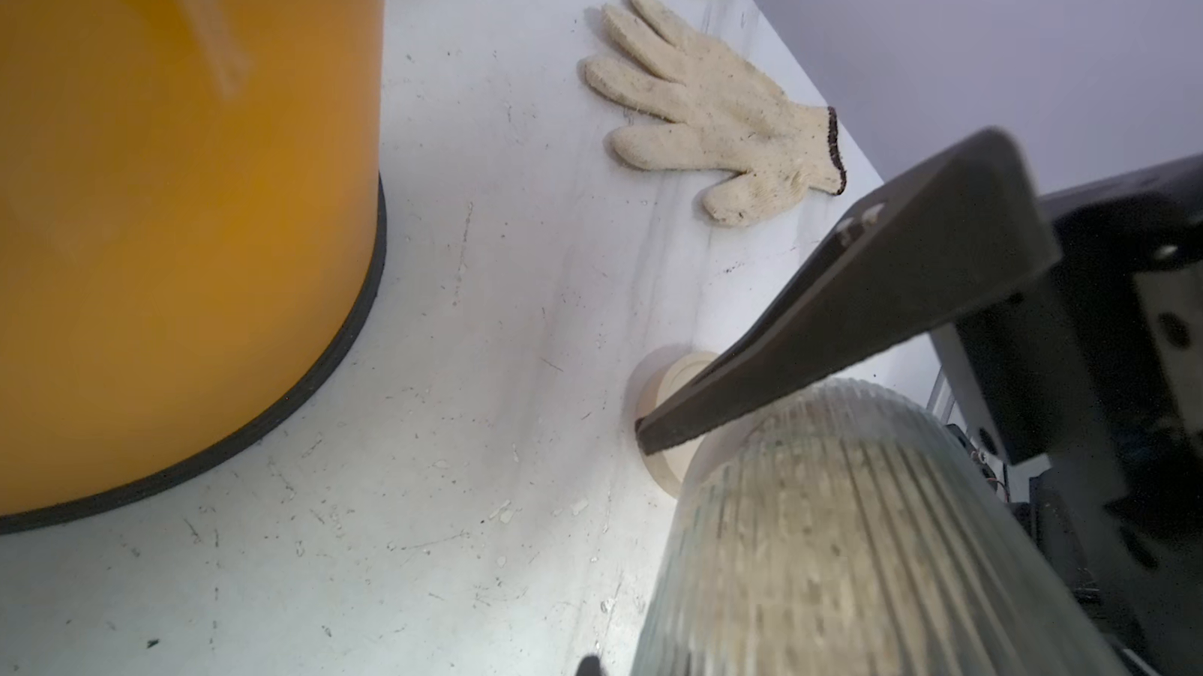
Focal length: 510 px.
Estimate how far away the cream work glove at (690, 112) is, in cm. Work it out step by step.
Real span ≈ 17.8 cm
Opposite edges: (600, 53), (810, 190)
Span in the image = √((810 − 600)² + (190 − 53)²) = 251 px
Depth = focal length × real span ÷ span in the image = 510 × 17.8 ÷ 251 = 36.2 cm
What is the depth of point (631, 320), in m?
0.290
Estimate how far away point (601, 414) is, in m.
0.267
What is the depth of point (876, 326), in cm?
8.5
